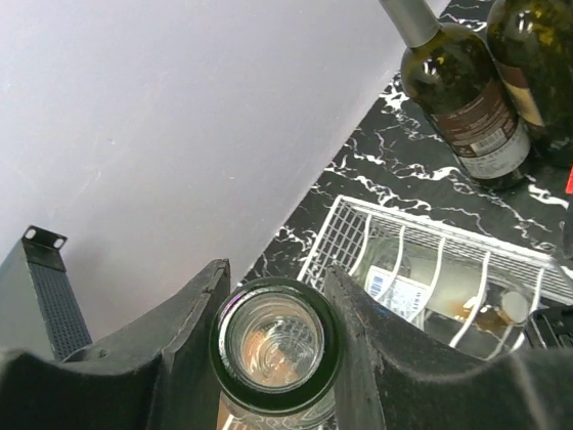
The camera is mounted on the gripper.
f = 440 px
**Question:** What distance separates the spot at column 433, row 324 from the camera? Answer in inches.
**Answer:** about 18.2in

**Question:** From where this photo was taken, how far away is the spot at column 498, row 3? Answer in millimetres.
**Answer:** about 338mm

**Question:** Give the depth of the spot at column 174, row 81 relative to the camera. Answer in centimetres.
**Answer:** about 52.3cm

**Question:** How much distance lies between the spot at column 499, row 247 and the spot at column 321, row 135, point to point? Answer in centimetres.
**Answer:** about 38.1cm

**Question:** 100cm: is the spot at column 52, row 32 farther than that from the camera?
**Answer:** no

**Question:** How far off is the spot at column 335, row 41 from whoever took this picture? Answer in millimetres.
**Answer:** about 608mm

